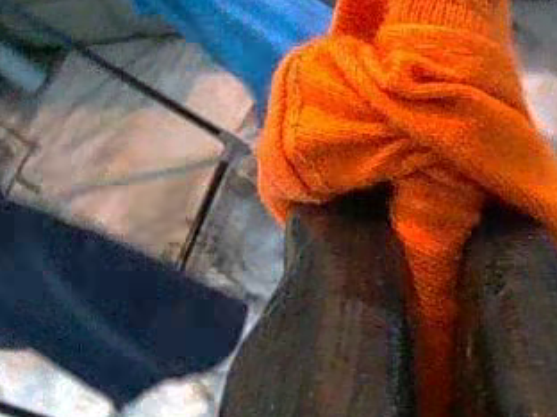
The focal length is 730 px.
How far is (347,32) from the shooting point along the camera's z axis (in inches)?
3.54

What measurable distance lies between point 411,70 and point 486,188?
1.5 cm

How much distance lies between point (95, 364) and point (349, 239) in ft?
1.994

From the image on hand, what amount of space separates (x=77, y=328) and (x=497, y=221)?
1.904 feet

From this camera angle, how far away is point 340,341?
0.064m

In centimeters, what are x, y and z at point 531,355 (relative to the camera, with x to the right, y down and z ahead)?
(2.2, 1.3, 6.1)

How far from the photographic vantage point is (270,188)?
90 mm

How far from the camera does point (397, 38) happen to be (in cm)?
7.8

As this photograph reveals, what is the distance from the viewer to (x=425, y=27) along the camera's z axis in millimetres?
77

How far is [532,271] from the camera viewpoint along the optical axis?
6.8 cm

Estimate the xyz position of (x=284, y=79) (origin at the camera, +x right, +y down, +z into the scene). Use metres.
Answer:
(0.001, -0.016, 0.088)

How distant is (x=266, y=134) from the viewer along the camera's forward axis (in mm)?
89

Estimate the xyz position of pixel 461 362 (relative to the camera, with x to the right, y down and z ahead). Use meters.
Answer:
(0.018, 0.015, 0.071)

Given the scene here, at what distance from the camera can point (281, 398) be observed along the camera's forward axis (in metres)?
0.062

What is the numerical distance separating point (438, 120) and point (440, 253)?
15mm

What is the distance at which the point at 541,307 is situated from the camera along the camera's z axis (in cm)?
6.4
